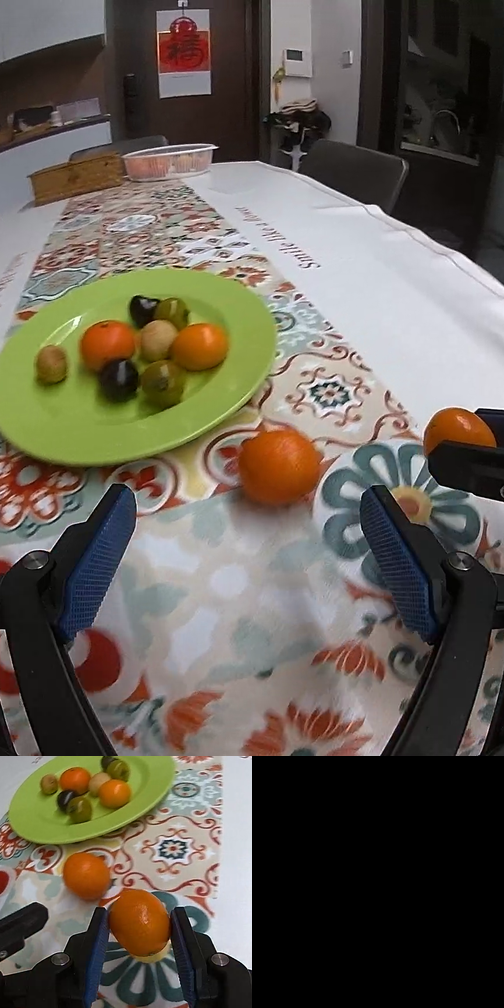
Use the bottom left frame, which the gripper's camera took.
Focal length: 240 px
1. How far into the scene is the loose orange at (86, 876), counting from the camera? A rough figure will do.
18 centimetres
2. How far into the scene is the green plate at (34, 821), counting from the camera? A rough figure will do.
26 centimetres
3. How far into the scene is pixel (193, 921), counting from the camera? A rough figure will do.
17 centimetres
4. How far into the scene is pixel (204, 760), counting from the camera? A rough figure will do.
29 centimetres
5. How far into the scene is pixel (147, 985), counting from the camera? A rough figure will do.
16 centimetres
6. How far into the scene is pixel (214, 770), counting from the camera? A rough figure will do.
27 centimetres
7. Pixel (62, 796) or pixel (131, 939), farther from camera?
pixel (62, 796)
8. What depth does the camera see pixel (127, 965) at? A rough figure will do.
17 centimetres
